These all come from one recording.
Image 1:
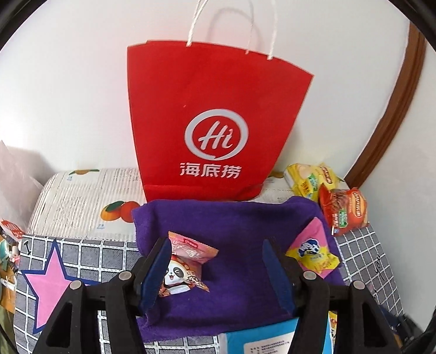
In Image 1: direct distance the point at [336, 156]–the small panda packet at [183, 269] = 0.55 meters
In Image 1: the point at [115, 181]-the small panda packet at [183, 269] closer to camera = The small panda packet at [183, 269]
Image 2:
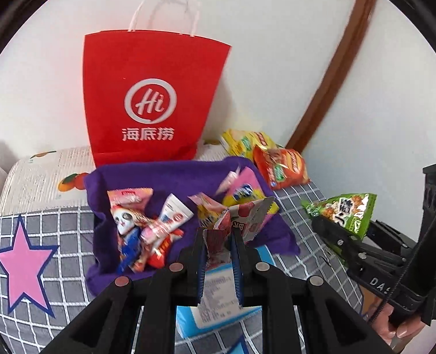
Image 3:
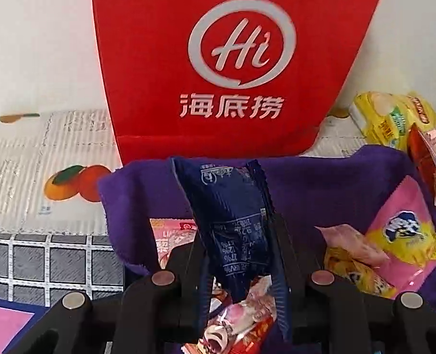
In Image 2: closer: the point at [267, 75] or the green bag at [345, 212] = The green bag at [345, 212]
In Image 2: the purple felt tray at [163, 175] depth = 0.34 meters
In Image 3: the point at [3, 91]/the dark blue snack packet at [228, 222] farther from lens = The point at [3, 91]
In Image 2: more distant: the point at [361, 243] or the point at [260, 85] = The point at [260, 85]
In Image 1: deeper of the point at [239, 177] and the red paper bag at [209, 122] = The point at [239, 177]
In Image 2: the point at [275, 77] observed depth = 0.45 meters
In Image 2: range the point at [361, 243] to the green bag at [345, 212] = 0.04 meters
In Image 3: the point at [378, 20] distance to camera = 0.33 meters
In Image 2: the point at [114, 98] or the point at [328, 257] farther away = The point at [328, 257]
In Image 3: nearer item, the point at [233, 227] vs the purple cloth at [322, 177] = The point at [233, 227]
